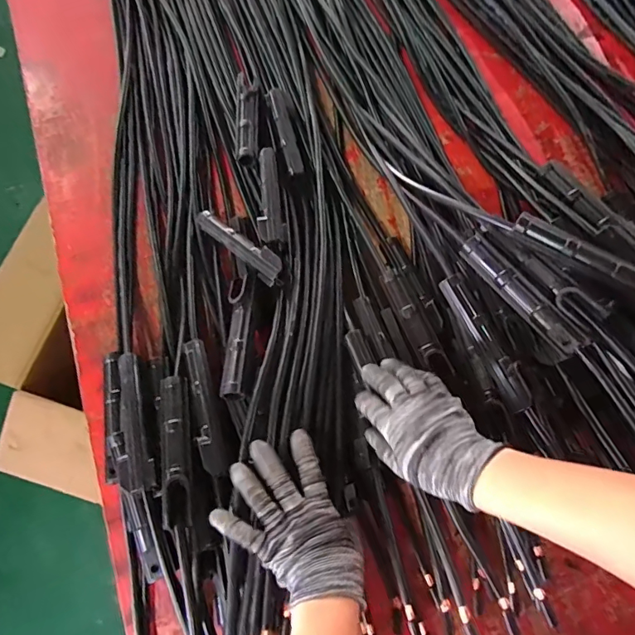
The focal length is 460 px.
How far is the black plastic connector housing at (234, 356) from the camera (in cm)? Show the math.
Edge pixels: (240, 304), (231, 397)
Actual size ≈ 10.5 cm
Size in pixels = √((240 - 231)² + (397 - 304)²) = 93 px
Depth = focal length × actual size / size in pixels = 460 × 10.5 / 93 = 51.9 cm
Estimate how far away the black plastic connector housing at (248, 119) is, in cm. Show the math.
Edge pixels: (245, 77), (243, 165)
Actual size ≈ 12.8 cm
Size in pixels = √((245 - 243)² + (165 - 77)²) = 88 px
Depth = focal length × actual size / size in pixels = 460 × 12.8 / 88 = 66.9 cm
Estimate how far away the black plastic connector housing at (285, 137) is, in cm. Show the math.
Edge pixels: (276, 88), (297, 175)
Actual size ≈ 12.9 cm
Size in pixels = √((297 - 276)² + (175 - 88)²) = 89 px
Depth = focal length × actual size / size in pixels = 460 × 12.9 / 89 = 66.7 cm
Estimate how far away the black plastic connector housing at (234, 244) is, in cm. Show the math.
Edge pixels: (199, 212), (278, 278)
Actual size ≈ 12.9 cm
Size in pixels = √((278 - 199)² + (278 - 212)²) = 103 px
Depth = focal length × actual size / size in pixels = 460 × 12.9 / 103 = 57.6 cm
